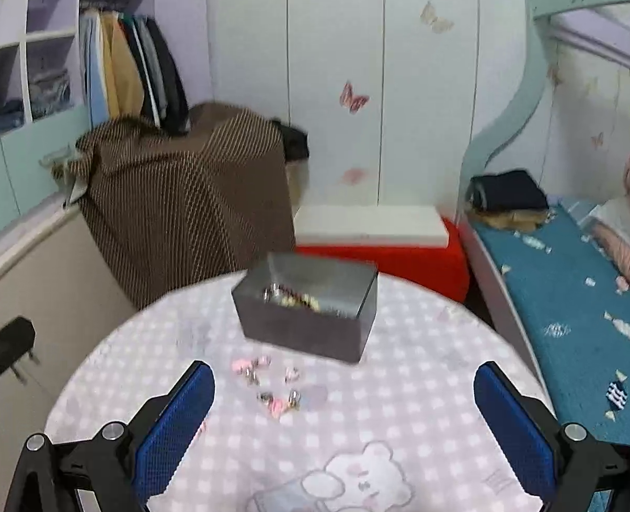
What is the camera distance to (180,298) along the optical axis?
1.470 ft

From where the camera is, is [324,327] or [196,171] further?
[196,171]

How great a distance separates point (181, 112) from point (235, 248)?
79.6cm

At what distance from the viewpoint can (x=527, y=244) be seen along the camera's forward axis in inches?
39.50

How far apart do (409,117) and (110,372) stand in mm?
1328

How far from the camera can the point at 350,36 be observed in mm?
1089

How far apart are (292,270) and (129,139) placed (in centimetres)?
79.1

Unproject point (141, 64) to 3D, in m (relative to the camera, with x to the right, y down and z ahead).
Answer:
(-0.663, -0.720, 0.925)

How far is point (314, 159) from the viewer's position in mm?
1394

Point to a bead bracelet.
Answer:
[291, 297]

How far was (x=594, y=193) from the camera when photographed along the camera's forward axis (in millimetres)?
1167

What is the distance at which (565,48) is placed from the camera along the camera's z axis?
0.873 m

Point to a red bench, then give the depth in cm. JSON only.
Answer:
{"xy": [396, 258], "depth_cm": 119.0}

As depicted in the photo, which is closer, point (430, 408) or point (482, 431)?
point (482, 431)

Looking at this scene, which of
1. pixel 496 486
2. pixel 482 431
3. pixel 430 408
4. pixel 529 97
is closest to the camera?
pixel 496 486

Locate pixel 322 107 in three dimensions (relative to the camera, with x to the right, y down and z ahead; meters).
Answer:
(0.021, -0.629, 1.269)

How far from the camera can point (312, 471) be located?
22.5cm

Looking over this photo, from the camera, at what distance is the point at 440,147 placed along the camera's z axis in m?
1.273

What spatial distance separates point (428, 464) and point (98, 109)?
119.8 centimetres
